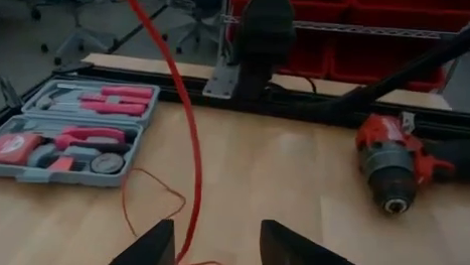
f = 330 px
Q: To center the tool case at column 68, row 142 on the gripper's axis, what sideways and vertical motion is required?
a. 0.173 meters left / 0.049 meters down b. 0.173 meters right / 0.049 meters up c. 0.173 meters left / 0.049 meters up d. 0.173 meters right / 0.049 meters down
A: a
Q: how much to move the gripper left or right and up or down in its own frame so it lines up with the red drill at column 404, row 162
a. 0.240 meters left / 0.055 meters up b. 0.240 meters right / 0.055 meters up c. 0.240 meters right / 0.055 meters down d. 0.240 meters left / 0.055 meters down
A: c
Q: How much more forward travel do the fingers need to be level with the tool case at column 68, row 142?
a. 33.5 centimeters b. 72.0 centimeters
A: a
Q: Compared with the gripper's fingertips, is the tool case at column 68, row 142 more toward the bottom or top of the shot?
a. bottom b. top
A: b
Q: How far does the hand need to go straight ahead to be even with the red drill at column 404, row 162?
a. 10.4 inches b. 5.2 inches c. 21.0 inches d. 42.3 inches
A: a
